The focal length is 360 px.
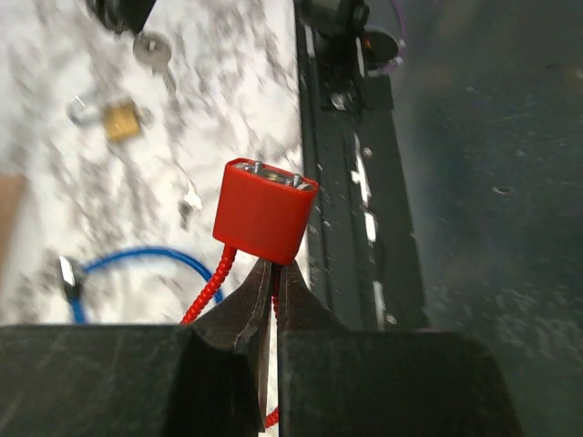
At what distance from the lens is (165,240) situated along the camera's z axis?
51.7 cm

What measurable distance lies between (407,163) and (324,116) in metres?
0.146

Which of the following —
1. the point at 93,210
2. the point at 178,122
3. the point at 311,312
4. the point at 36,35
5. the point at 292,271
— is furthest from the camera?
the point at 36,35

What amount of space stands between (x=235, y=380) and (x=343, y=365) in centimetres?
2.7

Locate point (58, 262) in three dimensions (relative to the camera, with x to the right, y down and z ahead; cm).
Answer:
(-34.4, 5.8, 51.7)

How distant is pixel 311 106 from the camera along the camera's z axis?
22.28 inches

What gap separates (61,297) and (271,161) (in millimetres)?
360

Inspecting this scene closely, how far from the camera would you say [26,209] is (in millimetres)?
549

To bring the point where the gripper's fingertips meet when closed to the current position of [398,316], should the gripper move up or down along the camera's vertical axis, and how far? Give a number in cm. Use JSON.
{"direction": "down", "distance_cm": 10.2}

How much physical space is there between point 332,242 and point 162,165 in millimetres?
288

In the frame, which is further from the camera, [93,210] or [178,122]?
[178,122]

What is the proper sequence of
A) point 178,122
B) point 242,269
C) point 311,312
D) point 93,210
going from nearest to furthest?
point 311,312, point 242,269, point 93,210, point 178,122

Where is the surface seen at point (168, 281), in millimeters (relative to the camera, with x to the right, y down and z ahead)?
(-176, 83, 499)

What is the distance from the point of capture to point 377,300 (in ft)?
1.540

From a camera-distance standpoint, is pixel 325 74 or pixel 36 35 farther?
pixel 36 35

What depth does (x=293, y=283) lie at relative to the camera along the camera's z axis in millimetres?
111

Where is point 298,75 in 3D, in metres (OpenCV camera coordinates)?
(0.007, -0.243, 0.586)

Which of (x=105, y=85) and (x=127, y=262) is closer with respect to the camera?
(x=127, y=262)

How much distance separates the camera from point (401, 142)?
0.534m

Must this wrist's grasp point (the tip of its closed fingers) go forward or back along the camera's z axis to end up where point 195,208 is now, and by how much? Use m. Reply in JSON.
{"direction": "forward", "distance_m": 0.379}

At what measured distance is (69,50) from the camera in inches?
25.12

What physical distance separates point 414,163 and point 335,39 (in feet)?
0.707

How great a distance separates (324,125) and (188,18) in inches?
13.19

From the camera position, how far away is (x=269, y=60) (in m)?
0.598

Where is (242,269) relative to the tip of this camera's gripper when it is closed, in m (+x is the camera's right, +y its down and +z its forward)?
(-0.065, 0.045, 0.347)

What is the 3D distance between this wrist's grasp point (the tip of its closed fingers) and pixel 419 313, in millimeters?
368

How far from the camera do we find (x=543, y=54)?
56.1cm
